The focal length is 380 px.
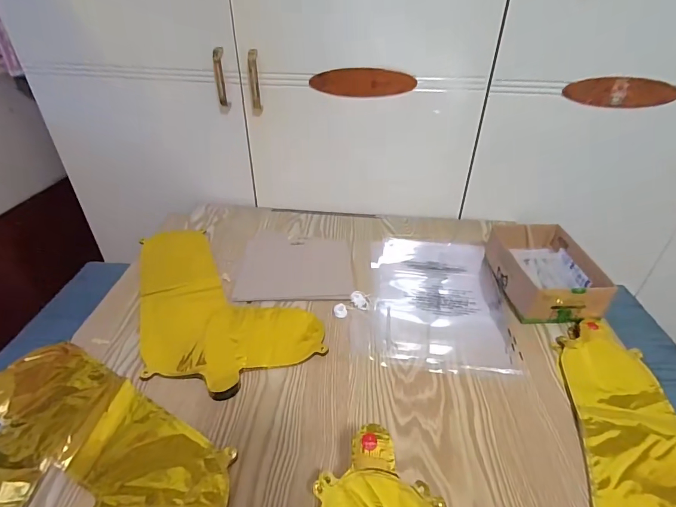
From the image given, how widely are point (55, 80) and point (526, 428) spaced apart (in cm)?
115.6

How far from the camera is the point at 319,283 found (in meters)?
0.664

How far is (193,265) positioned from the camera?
685 mm

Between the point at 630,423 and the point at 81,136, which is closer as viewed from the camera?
the point at 630,423

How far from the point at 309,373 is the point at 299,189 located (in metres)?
0.464

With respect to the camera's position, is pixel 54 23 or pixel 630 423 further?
pixel 54 23

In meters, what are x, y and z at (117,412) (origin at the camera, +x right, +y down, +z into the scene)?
(-0.264, 0.190, 0.454)

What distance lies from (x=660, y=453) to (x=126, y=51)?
1.276 metres

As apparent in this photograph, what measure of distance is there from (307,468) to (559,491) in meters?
0.264

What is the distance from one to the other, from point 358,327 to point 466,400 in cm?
17.9

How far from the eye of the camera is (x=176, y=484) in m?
0.391

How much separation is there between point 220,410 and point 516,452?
34.8cm

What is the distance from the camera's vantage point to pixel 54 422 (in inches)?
17.48

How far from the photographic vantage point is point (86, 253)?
1.043 meters

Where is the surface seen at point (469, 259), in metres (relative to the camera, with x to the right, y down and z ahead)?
(0.251, 0.012, 0.727)

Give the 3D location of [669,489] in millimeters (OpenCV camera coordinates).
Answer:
(349, 249, 400)

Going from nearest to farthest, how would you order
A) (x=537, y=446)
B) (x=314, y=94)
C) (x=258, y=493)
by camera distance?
1. (x=258, y=493)
2. (x=537, y=446)
3. (x=314, y=94)

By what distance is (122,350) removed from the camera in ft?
1.766

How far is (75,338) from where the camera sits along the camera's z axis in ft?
1.849

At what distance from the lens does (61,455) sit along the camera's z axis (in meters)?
0.412

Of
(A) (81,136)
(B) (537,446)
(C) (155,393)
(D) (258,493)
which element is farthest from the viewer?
(A) (81,136)

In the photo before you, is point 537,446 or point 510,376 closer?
point 537,446

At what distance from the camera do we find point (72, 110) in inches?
36.59
